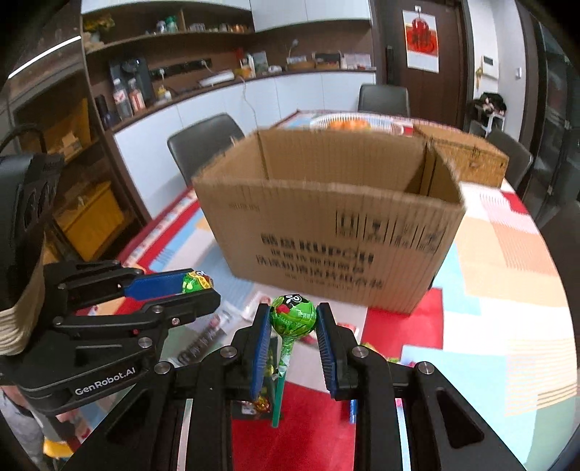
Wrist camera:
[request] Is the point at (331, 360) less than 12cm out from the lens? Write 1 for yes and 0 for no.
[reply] 1
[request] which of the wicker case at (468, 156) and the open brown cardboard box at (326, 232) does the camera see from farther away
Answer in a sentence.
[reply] The farther one is the wicker case.
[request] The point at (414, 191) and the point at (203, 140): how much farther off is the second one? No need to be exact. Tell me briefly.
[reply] Around 53cm deeper.
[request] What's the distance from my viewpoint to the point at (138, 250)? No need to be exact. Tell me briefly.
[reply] Depth: 36cm.
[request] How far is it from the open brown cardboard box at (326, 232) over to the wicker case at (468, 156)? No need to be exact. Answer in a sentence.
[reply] That's roughly 46cm.
